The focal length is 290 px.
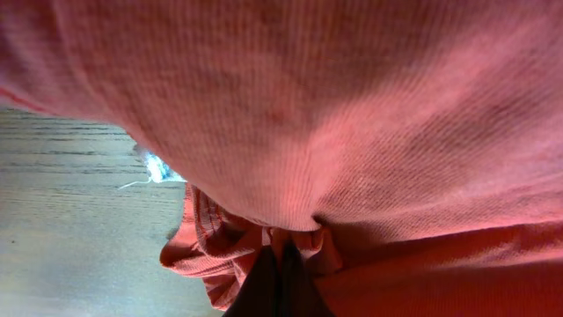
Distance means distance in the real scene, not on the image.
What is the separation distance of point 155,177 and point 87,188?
3.9 cm

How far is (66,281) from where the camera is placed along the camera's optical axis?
24.6 centimetres

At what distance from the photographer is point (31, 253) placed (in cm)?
19.9

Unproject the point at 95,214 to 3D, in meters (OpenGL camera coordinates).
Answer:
(-0.096, -0.028, -0.145)

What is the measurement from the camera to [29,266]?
0.22 metres

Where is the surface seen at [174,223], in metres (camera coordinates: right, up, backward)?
(-0.055, -0.033, -0.144)

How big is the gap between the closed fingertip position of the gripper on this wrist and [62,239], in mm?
158

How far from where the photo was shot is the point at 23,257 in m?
0.21

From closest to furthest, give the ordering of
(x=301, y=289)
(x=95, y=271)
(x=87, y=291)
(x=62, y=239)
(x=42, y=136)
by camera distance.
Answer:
(x=301, y=289) < (x=42, y=136) < (x=62, y=239) < (x=95, y=271) < (x=87, y=291)

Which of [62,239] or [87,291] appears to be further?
[87,291]

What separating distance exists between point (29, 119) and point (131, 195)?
4.7 cm

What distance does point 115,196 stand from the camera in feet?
0.43

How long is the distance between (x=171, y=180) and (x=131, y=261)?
0.11 metres

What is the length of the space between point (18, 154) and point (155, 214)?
5.8cm

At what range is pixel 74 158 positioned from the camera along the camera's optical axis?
11.1cm

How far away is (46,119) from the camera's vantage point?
0.313ft

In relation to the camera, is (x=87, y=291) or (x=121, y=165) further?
(x=87, y=291)

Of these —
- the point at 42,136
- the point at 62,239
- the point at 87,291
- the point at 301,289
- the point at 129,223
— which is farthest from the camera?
the point at 87,291

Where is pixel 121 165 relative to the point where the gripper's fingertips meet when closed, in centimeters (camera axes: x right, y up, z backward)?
(-6.2, 3.1, -1.6)

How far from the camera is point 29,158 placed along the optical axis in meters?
0.11

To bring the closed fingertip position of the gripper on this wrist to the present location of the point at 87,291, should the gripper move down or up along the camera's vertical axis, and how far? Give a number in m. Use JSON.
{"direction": "down", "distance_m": 0.089}

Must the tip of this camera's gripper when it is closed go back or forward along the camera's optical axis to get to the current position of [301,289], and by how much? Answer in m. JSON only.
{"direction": "back", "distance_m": 0.031}

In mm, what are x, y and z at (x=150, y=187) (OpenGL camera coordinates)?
(-56, -12, -121)

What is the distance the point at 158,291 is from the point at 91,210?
0.14 m

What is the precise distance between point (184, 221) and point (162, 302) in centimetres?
18.1

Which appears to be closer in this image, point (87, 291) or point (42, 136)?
point (42, 136)

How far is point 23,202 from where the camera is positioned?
0.465 ft
